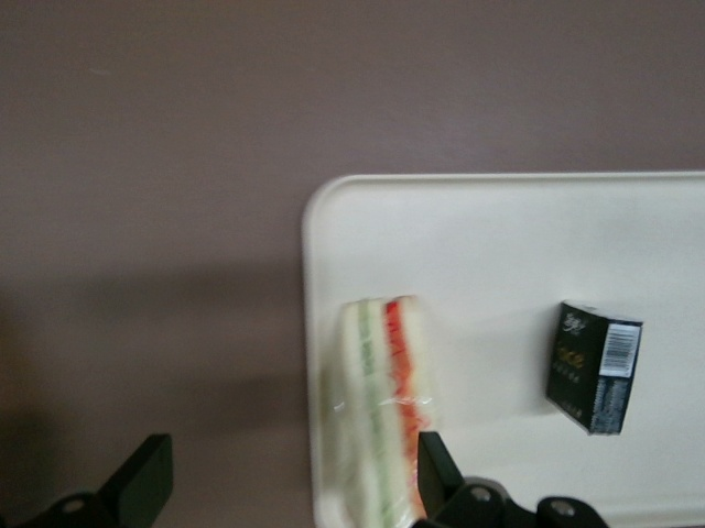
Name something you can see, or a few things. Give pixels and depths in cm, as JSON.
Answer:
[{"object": "sandwich", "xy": [383, 407], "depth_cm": 24.4}]

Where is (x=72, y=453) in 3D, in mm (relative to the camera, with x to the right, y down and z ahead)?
(-195, 127, 292)

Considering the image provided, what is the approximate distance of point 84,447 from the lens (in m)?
0.292

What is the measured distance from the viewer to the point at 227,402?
29.6 centimetres

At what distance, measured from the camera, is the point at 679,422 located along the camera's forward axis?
324 millimetres

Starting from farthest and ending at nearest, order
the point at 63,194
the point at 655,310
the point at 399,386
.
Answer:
the point at 655,310
the point at 63,194
the point at 399,386

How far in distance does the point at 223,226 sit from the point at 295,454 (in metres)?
0.169

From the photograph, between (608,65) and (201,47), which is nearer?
(201,47)

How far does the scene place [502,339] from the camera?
0.304 meters

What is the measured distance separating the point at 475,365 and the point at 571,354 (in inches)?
2.48

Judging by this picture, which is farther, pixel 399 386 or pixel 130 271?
pixel 130 271

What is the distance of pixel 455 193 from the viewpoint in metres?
0.290

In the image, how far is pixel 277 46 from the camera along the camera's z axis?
0.272 metres

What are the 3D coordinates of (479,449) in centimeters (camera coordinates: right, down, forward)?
(9.1, 13.2, 31.3)

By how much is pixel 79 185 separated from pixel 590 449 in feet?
1.330

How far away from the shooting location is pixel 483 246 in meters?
0.296

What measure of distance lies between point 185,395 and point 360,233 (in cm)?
16.4

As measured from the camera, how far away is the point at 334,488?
30.8cm
